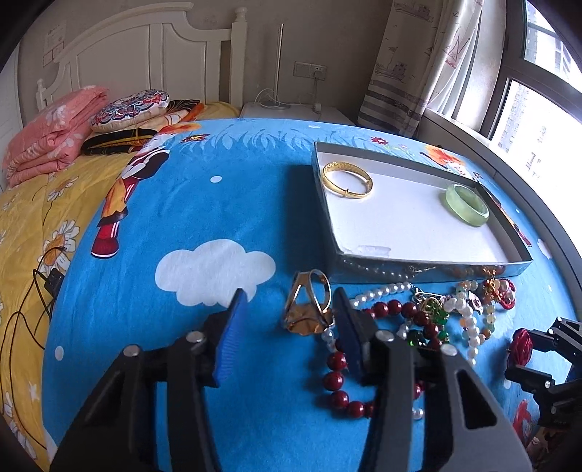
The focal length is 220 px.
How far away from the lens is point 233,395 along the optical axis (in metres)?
0.098

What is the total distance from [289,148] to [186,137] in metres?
0.169

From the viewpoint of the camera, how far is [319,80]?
3.196 feet

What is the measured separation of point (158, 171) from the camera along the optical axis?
0.232 meters

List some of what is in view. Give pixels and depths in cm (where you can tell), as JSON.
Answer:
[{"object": "gold metal ring", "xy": [309, 309]}, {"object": "blue cartoon bedspread", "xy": [146, 224], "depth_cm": 17.4}]

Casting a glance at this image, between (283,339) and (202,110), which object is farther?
(202,110)

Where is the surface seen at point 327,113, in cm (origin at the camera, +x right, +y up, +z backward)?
(18.3, 61.3, -96.4)

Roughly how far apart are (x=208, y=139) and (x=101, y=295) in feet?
0.860

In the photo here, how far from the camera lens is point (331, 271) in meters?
0.145

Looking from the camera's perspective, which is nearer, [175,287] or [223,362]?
[223,362]

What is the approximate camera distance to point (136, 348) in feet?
0.205

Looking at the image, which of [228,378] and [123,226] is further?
[123,226]

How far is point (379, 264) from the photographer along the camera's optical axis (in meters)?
0.137

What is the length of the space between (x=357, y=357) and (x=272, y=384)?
63 mm

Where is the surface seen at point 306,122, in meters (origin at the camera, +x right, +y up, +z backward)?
(0.030, 0.224, -0.389)

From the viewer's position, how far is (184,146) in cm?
28.0

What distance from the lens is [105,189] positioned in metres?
0.442

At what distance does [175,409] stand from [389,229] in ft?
0.680
